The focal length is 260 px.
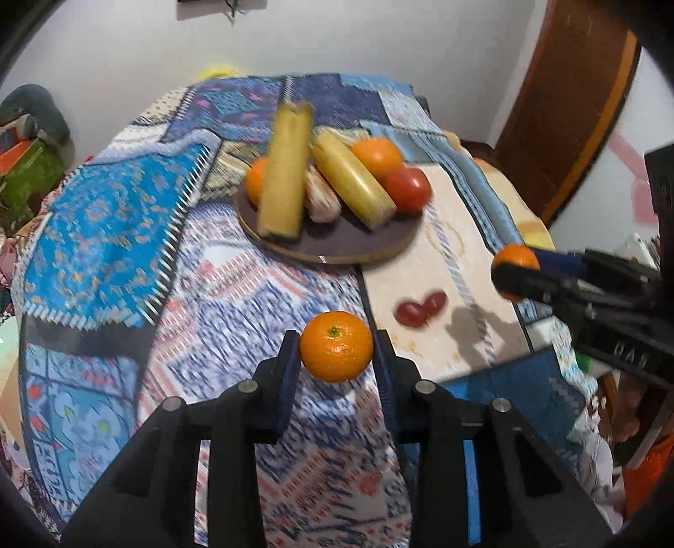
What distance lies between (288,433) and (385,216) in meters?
0.195

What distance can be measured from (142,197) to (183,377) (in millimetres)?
209

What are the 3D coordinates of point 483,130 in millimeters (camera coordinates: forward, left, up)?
(1676, -1214, 1184)

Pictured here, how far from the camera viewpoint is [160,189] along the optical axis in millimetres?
244

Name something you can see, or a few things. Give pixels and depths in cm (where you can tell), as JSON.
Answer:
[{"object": "wooden door", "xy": [577, 97]}, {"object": "small mandarin", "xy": [336, 346], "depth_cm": 10.5}]

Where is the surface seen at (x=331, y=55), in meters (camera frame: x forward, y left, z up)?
(0.967, 0.032, 1.089)

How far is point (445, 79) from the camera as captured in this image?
1.215 metres

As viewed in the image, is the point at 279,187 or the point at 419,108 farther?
the point at 419,108

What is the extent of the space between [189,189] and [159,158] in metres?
0.104

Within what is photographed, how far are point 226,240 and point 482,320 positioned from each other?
0.244 meters

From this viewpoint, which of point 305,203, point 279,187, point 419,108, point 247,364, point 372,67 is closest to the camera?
point 247,364

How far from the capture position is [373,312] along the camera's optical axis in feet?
0.653

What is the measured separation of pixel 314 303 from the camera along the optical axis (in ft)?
0.642

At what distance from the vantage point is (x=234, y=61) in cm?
83.6

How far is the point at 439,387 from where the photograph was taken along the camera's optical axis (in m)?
0.075

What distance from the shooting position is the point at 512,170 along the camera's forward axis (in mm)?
1579

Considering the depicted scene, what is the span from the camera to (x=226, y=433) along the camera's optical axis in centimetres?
5.5
